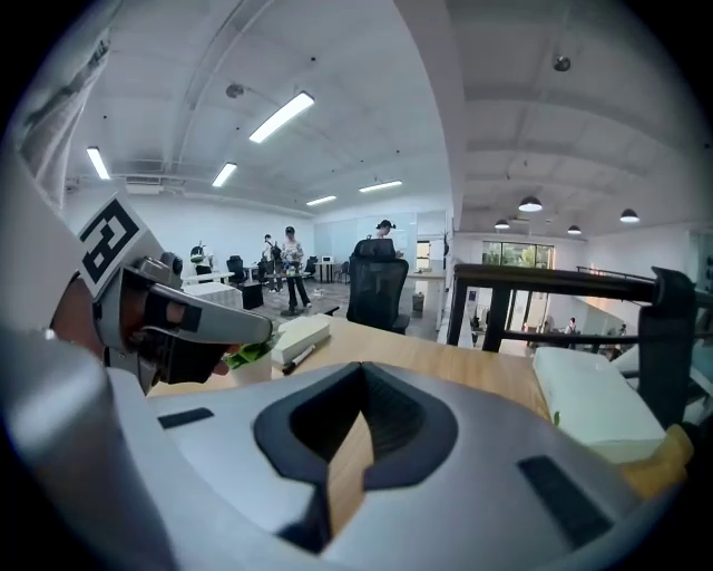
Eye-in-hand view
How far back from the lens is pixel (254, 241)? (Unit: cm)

~498.6 cm

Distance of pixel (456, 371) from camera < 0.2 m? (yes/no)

no

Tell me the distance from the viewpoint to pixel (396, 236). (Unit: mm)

~5137 mm

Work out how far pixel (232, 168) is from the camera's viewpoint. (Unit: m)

~2.407 m

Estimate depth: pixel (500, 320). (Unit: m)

~0.497 m

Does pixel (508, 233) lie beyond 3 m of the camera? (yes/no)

yes

